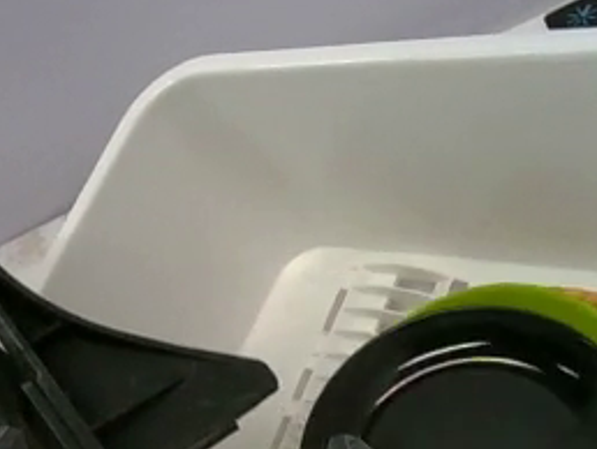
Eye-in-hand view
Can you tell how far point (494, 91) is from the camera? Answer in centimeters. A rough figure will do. 40 centimeters
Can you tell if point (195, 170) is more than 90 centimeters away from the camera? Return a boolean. false
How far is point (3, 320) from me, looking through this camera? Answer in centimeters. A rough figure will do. 30 centimeters
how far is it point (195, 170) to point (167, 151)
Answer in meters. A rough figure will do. 0.02 meters
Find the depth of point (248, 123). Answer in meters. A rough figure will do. 0.49 meters
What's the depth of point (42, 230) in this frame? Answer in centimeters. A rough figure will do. 77 centimeters
